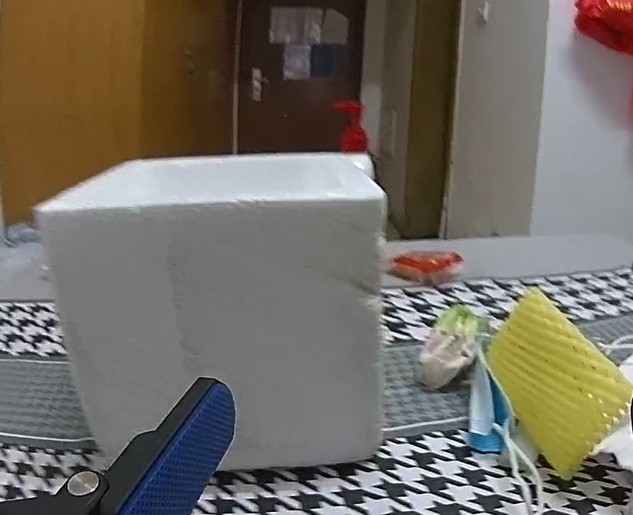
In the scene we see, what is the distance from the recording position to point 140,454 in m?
0.083

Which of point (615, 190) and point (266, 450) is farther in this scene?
point (615, 190)

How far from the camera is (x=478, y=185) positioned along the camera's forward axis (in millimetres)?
1903

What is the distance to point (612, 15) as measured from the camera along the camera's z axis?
1.121m

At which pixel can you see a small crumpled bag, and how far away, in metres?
(448,349), 0.338 metres

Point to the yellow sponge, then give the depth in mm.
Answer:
(557, 384), 242 mm

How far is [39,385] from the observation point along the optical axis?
346 mm

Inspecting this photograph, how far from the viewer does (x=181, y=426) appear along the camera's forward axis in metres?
0.092

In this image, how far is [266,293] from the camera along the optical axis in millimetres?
230

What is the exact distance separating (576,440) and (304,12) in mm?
3929

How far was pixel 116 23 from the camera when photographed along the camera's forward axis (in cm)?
127.4

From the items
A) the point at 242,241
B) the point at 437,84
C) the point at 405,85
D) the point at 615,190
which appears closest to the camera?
the point at 242,241

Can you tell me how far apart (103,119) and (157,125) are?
0.797 feet

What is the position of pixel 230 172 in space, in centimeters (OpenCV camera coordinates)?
(-6.8, -6.4, 36.4)

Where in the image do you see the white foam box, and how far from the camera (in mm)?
(226, 314), 231 mm

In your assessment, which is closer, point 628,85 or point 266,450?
point 266,450

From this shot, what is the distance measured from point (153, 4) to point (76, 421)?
1.433 m

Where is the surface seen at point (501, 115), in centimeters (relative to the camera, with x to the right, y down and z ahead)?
(67.1, -53.2, 162.8)

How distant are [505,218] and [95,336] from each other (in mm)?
1643

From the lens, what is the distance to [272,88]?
373.8 centimetres
